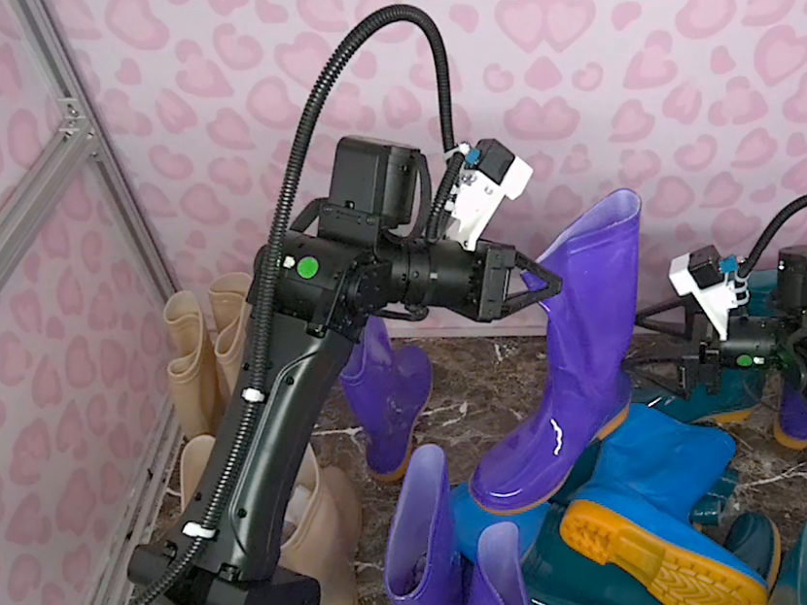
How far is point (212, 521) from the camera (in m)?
0.482
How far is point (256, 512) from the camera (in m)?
0.485
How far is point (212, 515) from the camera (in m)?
0.483
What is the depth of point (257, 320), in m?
0.499
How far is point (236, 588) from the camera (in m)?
0.478
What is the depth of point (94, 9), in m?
0.870
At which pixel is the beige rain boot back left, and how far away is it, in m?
(192, 369), 0.838 m
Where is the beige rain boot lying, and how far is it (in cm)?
(196, 451), 76.7 cm
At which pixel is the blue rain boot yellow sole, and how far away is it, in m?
(650, 473), 0.916 m
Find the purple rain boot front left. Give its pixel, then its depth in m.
(424, 577), 0.665 m
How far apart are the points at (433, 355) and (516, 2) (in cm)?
54.1
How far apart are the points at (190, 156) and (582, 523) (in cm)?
73.9
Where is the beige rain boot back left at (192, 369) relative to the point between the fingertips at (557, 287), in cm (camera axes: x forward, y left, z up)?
16.3, 40.7, -7.0
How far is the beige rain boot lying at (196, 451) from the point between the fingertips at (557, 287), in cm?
41.5
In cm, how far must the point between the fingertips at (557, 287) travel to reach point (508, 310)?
6.5
